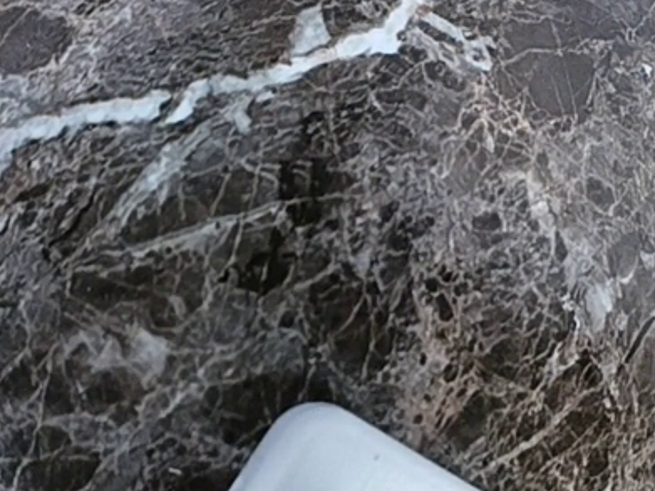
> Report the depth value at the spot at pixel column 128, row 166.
Approximately 105 millimeters
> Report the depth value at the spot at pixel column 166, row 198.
Approximately 106 millimeters
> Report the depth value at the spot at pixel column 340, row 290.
Approximately 115 millimeters
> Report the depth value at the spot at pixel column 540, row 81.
Approximately 139 millimeters
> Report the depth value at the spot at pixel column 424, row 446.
Approximately 117 millimeters
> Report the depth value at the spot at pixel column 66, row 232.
Approximately 99 millimeters
